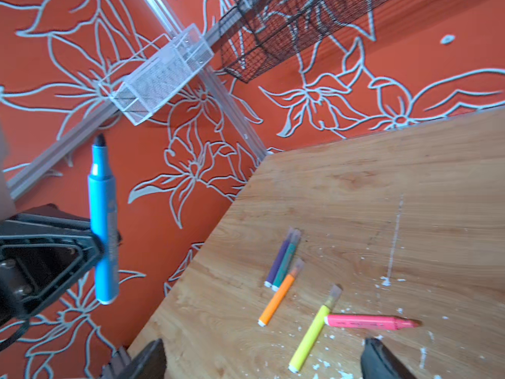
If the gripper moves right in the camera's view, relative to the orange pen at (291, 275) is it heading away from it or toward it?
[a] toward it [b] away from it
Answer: [a]
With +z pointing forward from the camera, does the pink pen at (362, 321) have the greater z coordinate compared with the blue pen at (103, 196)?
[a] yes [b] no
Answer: [a]
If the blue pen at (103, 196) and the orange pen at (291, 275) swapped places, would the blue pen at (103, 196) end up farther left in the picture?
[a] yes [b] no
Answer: [b]
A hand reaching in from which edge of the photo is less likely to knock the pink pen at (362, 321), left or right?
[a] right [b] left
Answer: [b]
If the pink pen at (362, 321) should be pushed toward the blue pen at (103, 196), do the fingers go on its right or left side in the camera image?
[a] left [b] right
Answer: [b]
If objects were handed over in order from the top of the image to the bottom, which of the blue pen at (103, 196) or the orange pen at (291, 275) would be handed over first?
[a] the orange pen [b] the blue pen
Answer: [b]
